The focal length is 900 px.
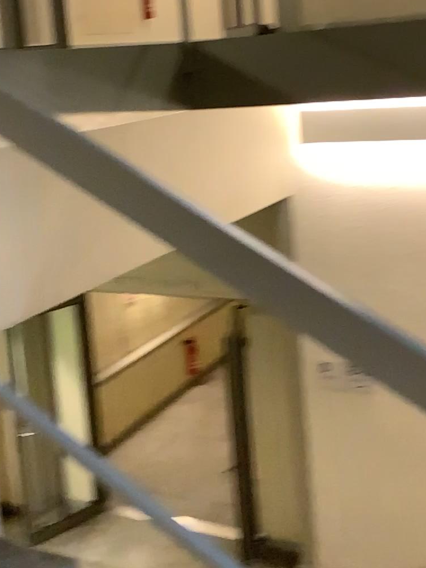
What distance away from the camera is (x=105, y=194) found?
4.55 feet

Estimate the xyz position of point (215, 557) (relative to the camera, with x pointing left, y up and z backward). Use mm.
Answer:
(-3, -380, -1315)

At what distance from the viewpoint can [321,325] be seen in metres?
1.35

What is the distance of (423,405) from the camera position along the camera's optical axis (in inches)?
52.5

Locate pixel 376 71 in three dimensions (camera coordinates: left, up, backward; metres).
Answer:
(-0.76, 0.99, -4.14)

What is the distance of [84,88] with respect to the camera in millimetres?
3593

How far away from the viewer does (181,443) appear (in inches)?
64.4

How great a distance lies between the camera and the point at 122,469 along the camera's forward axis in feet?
5.32

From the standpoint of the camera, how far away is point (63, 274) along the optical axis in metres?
4.24

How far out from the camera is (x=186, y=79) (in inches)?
167

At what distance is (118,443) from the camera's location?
1.68 m

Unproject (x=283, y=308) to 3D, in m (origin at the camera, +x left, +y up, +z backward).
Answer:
(-0.10, -0.03, -1.35)
